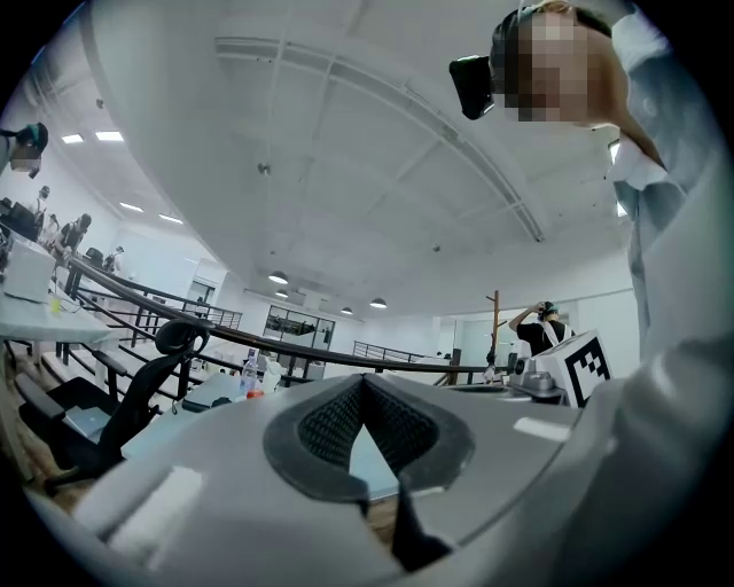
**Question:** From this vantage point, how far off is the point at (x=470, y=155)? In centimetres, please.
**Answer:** Roughly 175.7 cm

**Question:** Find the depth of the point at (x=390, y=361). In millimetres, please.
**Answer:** Roughly 1474 mm

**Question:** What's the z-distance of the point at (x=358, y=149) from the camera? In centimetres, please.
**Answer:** Roughly 223.9 cm

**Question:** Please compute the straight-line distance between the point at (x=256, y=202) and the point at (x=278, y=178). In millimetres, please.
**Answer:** Roughly 1108 mm

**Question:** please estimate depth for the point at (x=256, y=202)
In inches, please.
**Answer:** Roughly 140.0 in

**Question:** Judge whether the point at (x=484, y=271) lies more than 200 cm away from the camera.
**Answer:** Yes

